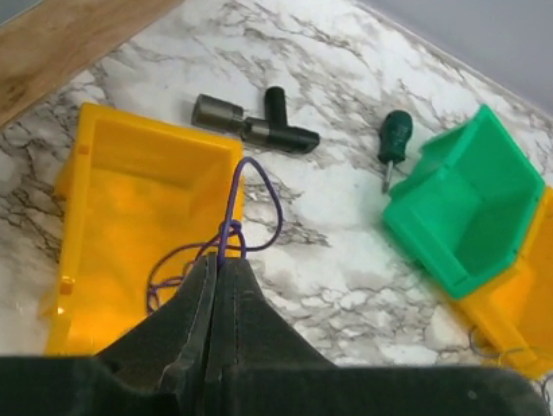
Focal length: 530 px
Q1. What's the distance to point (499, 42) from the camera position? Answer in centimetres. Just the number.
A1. 72.6

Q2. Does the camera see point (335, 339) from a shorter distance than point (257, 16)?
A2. yes

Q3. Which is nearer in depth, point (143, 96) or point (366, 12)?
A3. point (143, 96)

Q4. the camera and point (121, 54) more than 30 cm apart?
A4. yes

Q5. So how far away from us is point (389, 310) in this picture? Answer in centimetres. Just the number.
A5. 52.8

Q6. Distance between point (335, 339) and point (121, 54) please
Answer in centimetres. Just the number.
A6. 31.7

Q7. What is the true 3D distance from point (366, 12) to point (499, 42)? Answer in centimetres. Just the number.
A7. 19.9

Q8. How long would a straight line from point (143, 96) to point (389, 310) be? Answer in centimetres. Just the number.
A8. 31.1

